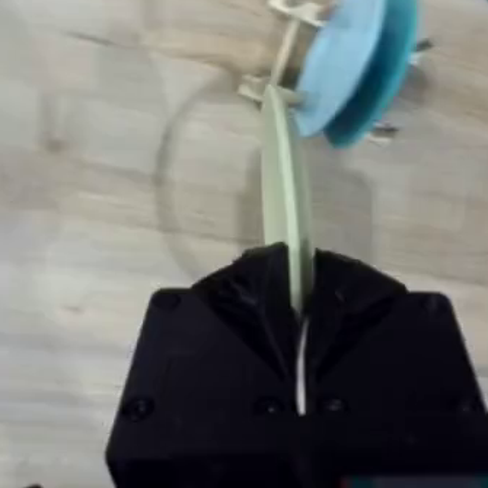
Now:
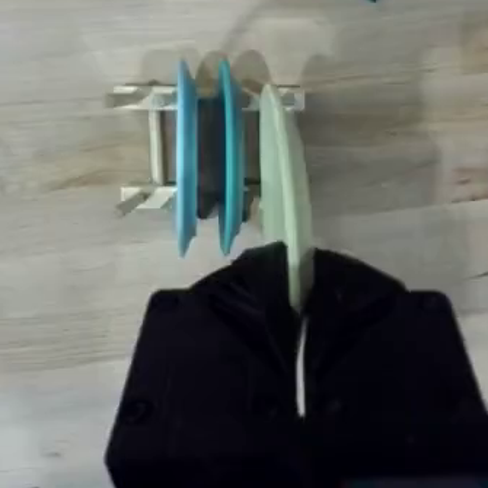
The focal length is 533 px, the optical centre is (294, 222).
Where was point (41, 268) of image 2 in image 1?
[140, 125]
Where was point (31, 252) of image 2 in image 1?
[137, 107]
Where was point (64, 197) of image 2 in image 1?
[188, 68]
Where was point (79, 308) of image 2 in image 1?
[160, 173]
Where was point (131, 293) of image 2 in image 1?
[212, 175]
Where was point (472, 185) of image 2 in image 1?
out of view
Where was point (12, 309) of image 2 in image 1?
[97, 154]
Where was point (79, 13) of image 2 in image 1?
out of view
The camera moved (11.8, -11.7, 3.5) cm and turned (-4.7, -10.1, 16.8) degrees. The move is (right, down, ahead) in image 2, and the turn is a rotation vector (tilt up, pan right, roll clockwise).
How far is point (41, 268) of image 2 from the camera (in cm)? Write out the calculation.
Same point in image 1: (140, 125)
Lens distortion: small
With the camera's turn undone = (140, 125) rotated by (4.7, 10.1, -16.8) degrees = (208, 119)
Shift in x = 208 - 41 = 167 px
Pixels from centre = 208 - 294 = -86 px
Depth = (focal length × move right - pixels from centre × move ahead) / shift = (533 × 11.8 - (-86) × 3.5) / 167 = (6289.4 - (-301)) / 167 = 6590.4 / 167 = 39.5 cm
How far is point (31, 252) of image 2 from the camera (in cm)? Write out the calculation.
Same point in image 1: (137, 107)
Lens distortion: small
With the camera's turn undone = (137, 107) rotated by (4.7, 10.1, -16.8) degrees = (200, 103)
Shift in x = 200 - 31 = 169 px
Pixels from centre = 200 - 294 = -94 px
Depth = (focal length × move right - pixels from centre × move ahead) / shift = (533 × 11.8 - (-94) × 3.5) / 169 = (6289.4 - (-329)) / 169 = 6618.4 / 169 = 39.2 cm
